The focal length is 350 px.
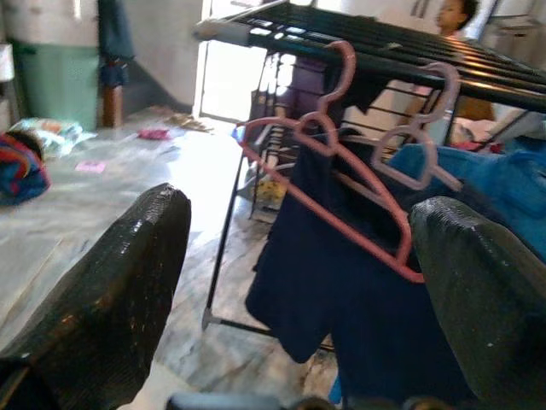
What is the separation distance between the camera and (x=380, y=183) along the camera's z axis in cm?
39.2

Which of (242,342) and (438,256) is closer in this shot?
(438,256)

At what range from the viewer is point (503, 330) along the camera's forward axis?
6.4 centimetres

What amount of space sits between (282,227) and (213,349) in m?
0.605

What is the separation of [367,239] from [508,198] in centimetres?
18.6

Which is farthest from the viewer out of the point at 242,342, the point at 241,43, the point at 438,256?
the point at 242,342

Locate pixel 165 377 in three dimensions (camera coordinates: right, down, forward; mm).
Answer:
(-272, 445, 884)

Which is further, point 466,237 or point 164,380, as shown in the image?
point 164,380

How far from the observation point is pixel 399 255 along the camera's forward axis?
338 millimetres

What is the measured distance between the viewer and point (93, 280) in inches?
2.37

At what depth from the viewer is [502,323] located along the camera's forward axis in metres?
0.064

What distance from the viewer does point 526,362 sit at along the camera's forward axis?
0.061m

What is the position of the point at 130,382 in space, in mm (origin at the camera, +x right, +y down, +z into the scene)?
(-28, 35, 67)

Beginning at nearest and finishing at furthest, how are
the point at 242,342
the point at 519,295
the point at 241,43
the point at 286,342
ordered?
the point at 519,295 < the point at 241,43 < the point at 286,342 < the point at 242,342

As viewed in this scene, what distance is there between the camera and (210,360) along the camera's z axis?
942mm

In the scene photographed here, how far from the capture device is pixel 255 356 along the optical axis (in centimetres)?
97.7

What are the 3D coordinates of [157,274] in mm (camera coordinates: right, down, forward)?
(-25, 16, 75)

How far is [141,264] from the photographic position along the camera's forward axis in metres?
0.066

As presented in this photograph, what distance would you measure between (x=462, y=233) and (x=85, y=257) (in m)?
0.079

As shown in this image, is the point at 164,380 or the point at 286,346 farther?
the point at 164,380

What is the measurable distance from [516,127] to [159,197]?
4.180ft

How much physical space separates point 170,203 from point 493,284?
7.1 centimetres

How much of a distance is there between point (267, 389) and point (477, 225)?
0.961 metres
